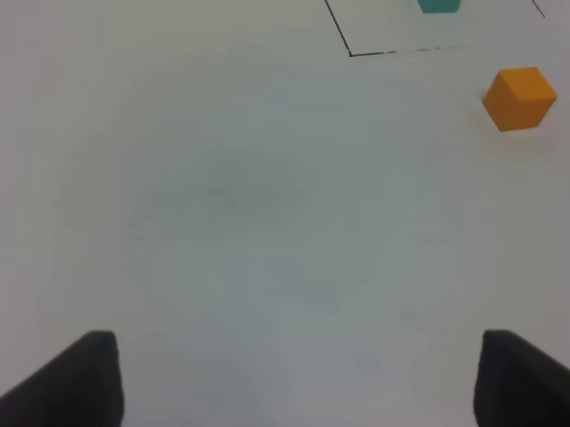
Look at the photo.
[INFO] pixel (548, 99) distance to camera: 47.2 centimeters.
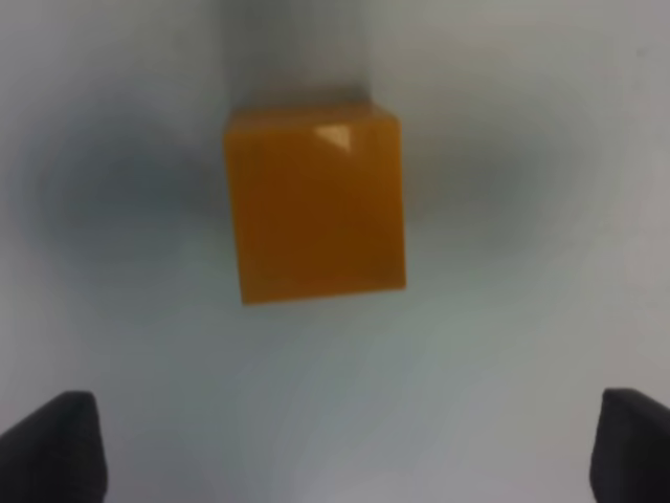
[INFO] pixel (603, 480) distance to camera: 12.1 centimeters.
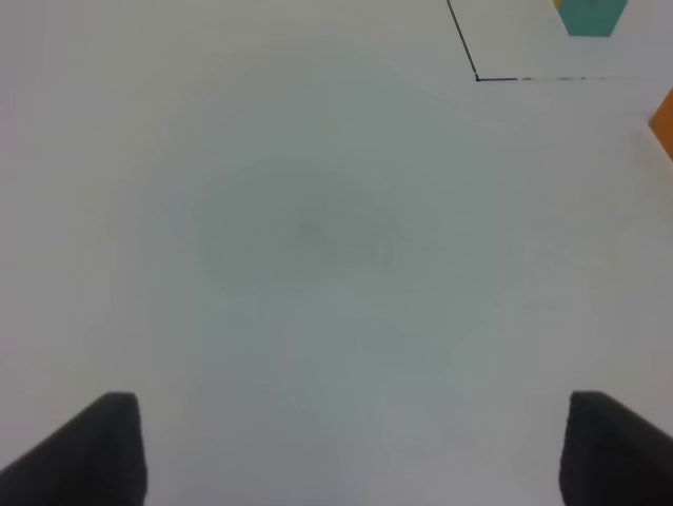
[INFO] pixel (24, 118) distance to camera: 47.0 centimeters.
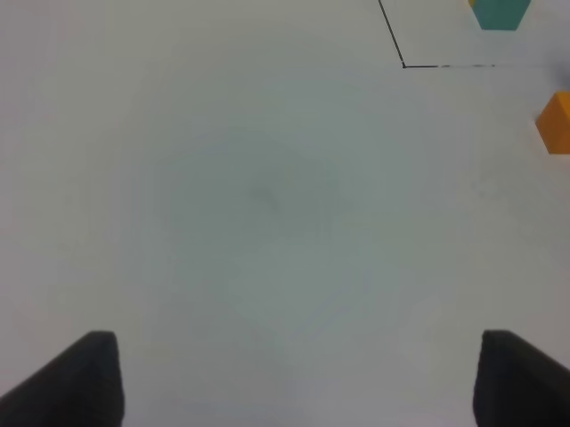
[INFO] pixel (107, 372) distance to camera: 11.2 centimeters.
